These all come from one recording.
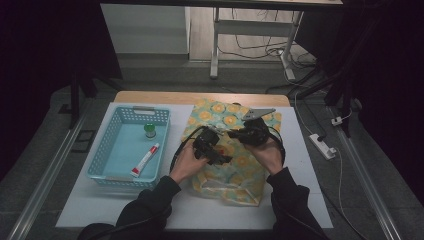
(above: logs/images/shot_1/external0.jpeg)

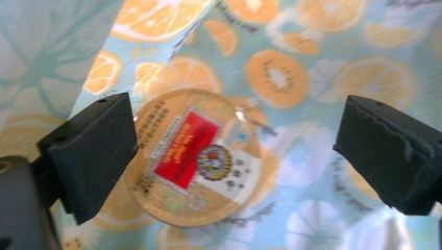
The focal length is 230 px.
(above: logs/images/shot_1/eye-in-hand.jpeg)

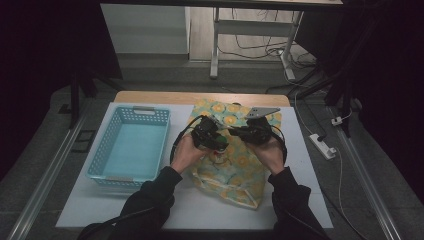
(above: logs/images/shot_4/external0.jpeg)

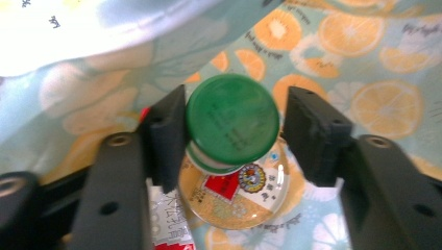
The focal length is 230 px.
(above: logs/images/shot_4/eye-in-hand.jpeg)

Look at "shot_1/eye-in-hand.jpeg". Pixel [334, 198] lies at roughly 0.140 m from the camera.
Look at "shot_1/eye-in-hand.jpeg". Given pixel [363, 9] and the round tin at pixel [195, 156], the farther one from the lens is pixel [363, 9].
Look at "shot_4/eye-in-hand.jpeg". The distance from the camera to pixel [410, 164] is 0.066 m.
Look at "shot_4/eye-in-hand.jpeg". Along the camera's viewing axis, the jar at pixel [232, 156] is 0.081 m out.
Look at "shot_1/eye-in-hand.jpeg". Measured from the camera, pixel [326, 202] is 0.139 m away.
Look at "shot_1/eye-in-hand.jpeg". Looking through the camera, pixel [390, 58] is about 0.161 m away.
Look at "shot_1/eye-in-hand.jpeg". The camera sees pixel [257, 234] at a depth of 0.125 m.
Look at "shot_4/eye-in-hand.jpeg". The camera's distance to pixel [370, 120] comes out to 0.179 m.
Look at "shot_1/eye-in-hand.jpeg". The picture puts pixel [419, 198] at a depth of 0.064 m.
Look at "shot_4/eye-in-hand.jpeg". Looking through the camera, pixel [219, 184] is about 0.136 m away.
